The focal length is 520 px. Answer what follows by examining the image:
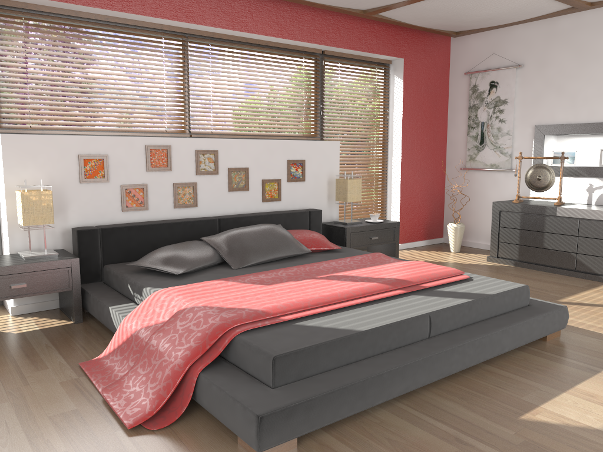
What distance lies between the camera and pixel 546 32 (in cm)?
520

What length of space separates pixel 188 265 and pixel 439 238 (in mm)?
3874

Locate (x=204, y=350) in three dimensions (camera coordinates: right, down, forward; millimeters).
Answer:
(-408, 522, 2187)

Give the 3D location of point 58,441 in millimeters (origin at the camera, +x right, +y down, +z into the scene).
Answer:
(-917, 813, 1967)

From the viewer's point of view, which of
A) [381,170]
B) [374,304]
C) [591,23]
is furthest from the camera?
[381,170]

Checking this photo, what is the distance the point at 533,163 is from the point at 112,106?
4.11 metres

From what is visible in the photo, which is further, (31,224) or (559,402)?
(31,224)

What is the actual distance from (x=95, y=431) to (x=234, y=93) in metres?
3.28

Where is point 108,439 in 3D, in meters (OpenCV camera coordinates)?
(-0.73, 0.81, 1.98)

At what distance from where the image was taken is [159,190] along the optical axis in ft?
13.2

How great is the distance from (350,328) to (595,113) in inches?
155

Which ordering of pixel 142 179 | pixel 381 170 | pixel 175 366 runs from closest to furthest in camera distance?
pixel 175 366 → pixel 142 179 → pixel 381 170

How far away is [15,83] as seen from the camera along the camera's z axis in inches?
143

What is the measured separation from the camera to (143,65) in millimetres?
4194

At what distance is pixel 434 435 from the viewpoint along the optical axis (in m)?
2.02

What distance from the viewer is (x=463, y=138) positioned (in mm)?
6063

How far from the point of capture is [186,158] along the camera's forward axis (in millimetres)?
4141

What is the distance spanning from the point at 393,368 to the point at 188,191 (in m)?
2.53

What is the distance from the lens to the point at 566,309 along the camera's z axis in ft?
10.1

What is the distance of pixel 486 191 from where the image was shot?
5889 mm

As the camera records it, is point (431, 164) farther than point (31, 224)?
Yes

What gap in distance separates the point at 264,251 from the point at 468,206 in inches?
130

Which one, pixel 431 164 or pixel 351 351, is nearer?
pixel 351 351
